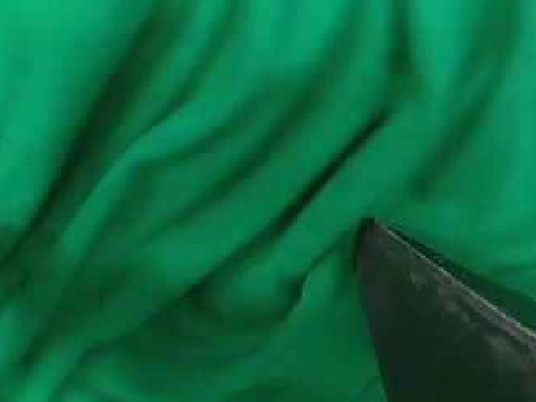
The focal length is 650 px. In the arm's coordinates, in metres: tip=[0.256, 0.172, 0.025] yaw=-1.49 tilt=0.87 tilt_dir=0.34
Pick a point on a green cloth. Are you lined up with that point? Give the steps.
Green cloth: at (171, 20)
Spot straight below the gripper: (177, 238)
Gap right in the picture ~ -0.001 m
Gap up in the picture ~ 0.051 m
Picture right, in the arm's axes = (cos(yaw), sin(yaw)) = (cos(-1.49), sin(-1.49)) = (0.081, -0.997)
Picture up, in the arm's axes = (-sin(yaw), cos(yaw)) = (0.997, 0.081)
Move = gap right * picture right + gap up * picture up = -0.001 * (0.081, -0.997) + 0.051 * (0.997, 0.081) = (0.051, 0.005) m
Goal = tip + move = (0.256, 0.172) + (0.051, 0.005) = (0.307, 0.177) m
Distance to move = sqrt(0.051**2 + 0.005**2) = 0.051 m
Lined up (within 0.02 m)? 0.051 >= 0.02, so no
